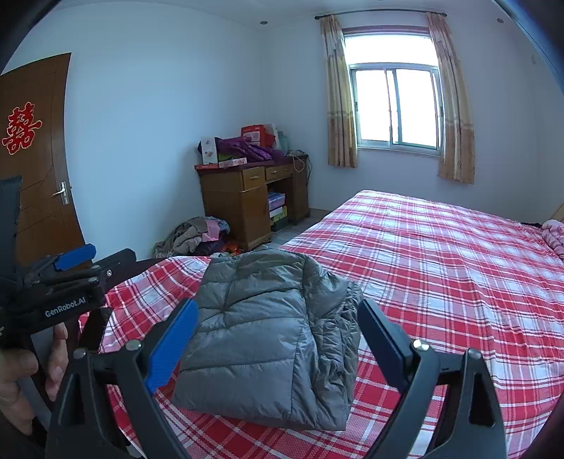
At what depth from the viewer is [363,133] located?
2.036 m

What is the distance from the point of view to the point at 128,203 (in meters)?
1.424

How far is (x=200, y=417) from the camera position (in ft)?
0.722

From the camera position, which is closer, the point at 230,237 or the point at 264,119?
the point at 230,237

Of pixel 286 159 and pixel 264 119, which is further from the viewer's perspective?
pixel 264 119

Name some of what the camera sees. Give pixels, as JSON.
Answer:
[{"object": "brown door", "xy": [38, 170]}]

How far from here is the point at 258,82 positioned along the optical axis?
2.171 meters

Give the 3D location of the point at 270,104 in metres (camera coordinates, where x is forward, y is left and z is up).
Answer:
(2.396, 0.057, 1.770)

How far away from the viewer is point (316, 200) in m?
2.602

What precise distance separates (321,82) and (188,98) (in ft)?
4.828

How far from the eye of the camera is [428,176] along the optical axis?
5.643 ft

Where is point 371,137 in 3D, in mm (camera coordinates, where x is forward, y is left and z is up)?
(2002, -1058, 1136)

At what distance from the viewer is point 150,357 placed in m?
0.068

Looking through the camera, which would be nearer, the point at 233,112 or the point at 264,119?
the point at 233,112

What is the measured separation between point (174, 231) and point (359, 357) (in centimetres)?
183.3

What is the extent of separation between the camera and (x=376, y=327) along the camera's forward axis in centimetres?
9.4

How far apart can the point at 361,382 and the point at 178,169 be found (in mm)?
1976

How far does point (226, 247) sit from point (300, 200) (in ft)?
3.579
